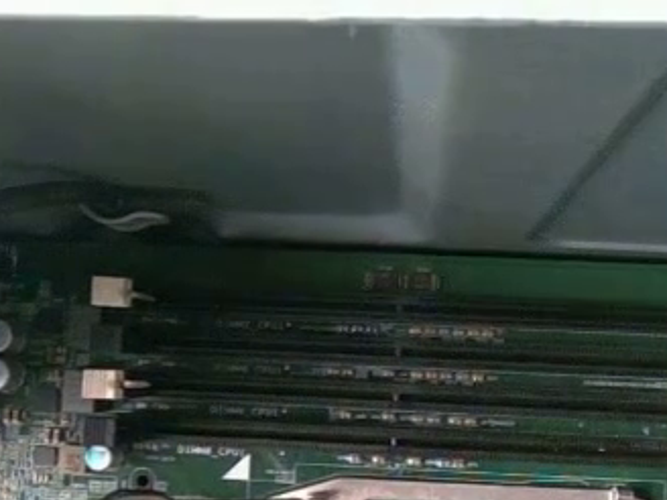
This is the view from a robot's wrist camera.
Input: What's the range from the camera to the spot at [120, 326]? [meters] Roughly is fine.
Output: 0.18
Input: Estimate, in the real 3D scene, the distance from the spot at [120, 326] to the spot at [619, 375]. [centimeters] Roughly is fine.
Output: 11
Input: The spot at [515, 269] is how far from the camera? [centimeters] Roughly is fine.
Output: 19
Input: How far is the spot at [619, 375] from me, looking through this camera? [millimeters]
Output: 179
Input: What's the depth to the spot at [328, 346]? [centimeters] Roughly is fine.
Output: 19
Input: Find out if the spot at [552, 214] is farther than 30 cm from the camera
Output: no
